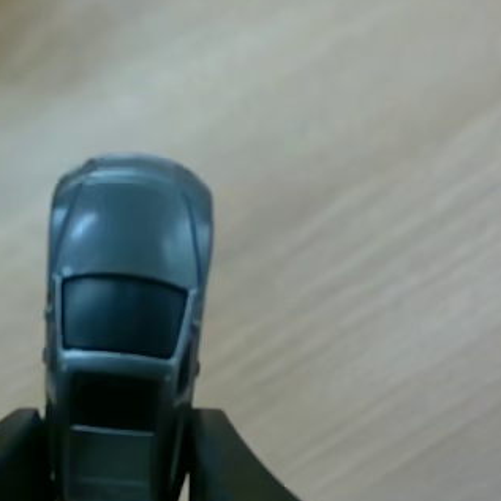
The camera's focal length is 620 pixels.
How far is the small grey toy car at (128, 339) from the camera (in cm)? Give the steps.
True size: about 2.4 cm
Endpoints: (45, 335), (198, 343)
Size in the image = sqrt((198 - 45)^2 + (343 - 335)^2) = 153 px
Depth = focal length * true size / size in the image = 620 * 2.4 / 153 = 9.7 cm
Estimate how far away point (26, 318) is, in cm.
17.9
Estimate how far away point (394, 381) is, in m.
0.183
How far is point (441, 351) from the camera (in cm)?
18.4
